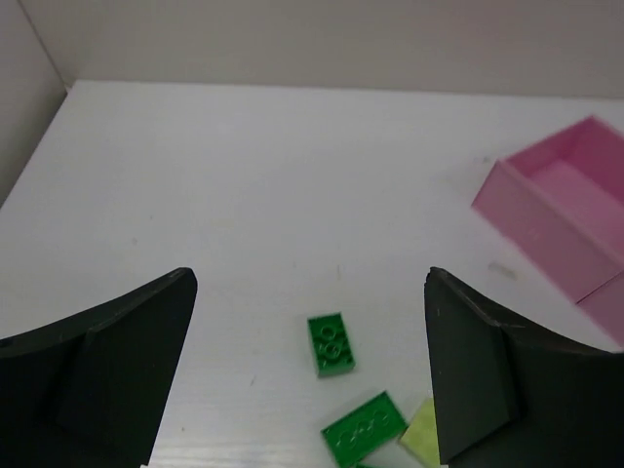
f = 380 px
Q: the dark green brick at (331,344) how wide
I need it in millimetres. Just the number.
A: 30
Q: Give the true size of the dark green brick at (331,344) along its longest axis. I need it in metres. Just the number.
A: 0.050
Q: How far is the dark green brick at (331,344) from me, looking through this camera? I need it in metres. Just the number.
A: 0.319
